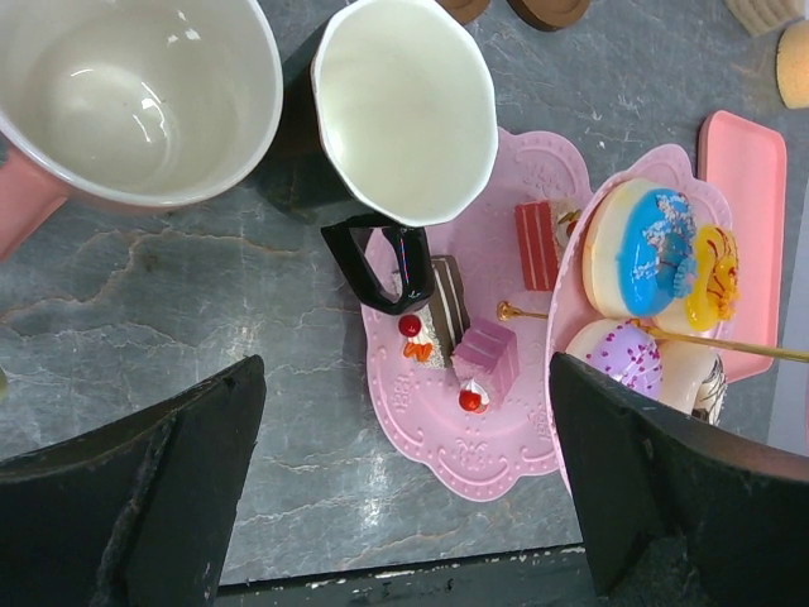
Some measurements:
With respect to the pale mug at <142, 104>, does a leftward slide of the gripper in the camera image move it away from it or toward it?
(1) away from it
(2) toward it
2
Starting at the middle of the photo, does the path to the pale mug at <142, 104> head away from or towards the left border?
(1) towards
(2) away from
1
